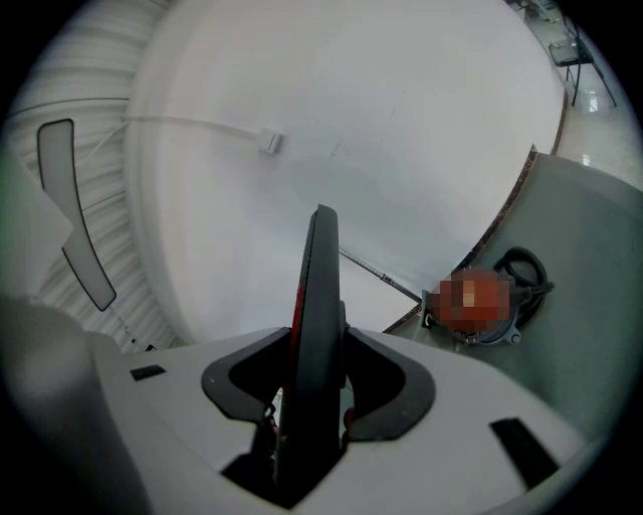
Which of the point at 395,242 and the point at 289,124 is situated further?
the point at 395,242

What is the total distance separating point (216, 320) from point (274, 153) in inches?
67.19

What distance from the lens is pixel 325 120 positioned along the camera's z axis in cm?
49.3

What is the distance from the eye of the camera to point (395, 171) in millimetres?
576

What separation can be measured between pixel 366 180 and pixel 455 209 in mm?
509

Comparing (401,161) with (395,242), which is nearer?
(401,161)

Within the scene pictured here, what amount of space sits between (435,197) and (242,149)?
932mm

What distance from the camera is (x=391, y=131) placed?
49.0 cm

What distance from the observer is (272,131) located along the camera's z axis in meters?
0.498

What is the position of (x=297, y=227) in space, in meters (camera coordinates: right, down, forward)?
(-0.120, -0.136, 0.761)

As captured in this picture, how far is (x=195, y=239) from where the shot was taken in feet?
2.798

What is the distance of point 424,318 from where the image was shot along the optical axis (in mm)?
596

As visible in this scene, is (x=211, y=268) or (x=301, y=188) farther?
(x=211, y=268)

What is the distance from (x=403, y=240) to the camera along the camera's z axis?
0.748 m

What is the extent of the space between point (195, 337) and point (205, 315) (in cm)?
117.6

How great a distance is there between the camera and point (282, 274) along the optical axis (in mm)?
933

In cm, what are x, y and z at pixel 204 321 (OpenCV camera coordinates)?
(-139.8, 79.8, 147.0)
